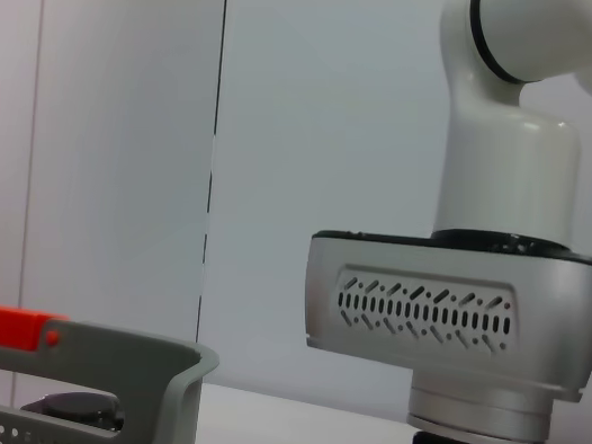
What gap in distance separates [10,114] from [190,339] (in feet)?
1.52

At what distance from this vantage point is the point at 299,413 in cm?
84.9

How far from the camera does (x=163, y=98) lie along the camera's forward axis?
81.4cm

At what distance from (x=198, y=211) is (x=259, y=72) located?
0.680ft

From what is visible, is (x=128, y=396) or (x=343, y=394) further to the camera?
(x=343, y=394)

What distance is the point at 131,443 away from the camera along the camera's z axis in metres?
0.40

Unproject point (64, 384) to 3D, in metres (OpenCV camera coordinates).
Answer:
(-0.229, 0.161, 0.678)

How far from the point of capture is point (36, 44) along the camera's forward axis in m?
0.59

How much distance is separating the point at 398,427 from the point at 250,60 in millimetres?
513

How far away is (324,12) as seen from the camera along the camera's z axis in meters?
0.91

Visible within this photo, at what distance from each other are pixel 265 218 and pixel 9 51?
0.44 m

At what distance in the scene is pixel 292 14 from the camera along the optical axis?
0.92m

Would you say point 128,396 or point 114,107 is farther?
point 114,107

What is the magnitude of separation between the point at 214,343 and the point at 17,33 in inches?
20.37

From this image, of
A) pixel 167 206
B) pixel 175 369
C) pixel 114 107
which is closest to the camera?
pixel 175 369

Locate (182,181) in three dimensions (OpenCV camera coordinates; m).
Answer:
(-0.147, -0.052, 0.883)

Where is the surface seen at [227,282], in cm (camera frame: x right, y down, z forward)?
(-9.4, 8.4, 94.8)

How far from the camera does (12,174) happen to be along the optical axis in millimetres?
581

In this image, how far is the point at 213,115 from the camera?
0.95 metres

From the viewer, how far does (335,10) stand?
90.5 cm

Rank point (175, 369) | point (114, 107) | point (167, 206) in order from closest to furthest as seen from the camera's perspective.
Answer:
point (175, 369) → point (114, 107) → point (167, 206)

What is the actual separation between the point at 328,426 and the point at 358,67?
0.45 m
